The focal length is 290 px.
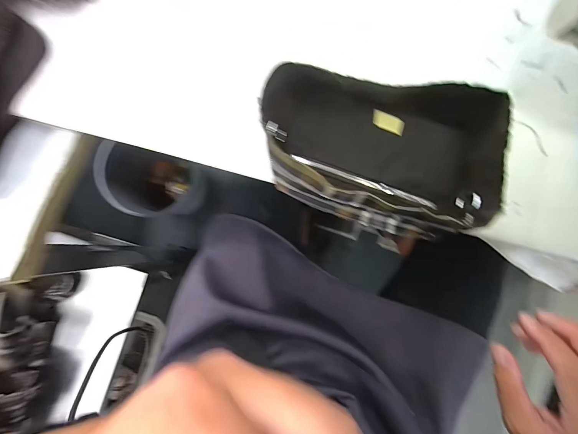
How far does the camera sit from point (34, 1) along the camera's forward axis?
0.277 m

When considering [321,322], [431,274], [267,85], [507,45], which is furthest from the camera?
[431,274]

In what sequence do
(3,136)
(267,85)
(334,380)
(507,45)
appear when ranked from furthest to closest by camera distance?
(334,380), (507,45), (3,136), (267,85)

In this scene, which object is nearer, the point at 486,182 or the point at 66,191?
the point at 486,182

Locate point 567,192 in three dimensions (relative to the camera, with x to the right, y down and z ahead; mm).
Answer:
(288, -26, 298)

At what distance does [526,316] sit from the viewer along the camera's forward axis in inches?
10.04

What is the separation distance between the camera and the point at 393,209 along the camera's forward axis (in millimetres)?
245

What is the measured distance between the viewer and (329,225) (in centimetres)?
101.7

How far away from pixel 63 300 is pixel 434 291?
2.279 feet

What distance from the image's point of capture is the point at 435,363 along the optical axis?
1.408 ft

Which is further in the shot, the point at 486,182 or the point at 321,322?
the point at 321,322

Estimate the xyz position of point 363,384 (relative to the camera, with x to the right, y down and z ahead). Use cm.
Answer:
(9.6, 21.6, 37.2)

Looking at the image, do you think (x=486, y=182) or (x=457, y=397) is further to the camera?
(x=457, y=397)

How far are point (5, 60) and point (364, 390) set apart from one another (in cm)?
53.0

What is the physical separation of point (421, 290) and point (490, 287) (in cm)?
12.8

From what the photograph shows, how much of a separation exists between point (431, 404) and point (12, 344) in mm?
652

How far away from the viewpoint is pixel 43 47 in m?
0.291

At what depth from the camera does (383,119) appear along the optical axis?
0.297 metres

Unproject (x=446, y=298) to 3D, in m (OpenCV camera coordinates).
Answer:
(0.284, 0.146, 0.518)

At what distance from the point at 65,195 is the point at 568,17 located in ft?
1.547

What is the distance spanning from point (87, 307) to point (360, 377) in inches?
20.03

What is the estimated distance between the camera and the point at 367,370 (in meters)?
0.370

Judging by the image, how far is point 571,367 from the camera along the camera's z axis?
0.223 metres
